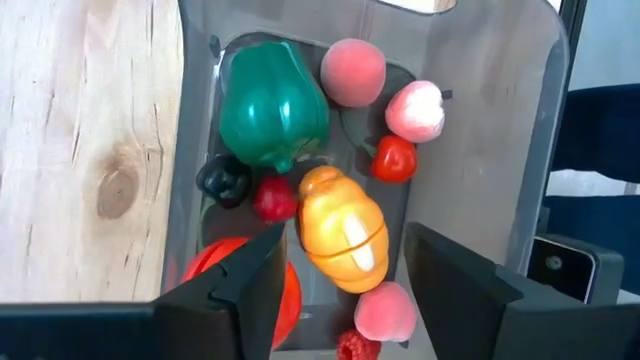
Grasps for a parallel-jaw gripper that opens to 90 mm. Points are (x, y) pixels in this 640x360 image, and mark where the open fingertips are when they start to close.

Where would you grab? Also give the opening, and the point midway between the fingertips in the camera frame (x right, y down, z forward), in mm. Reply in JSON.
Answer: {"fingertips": [[178, 146], [348, 84]], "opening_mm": 89, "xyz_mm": [-27, -34, 159]}

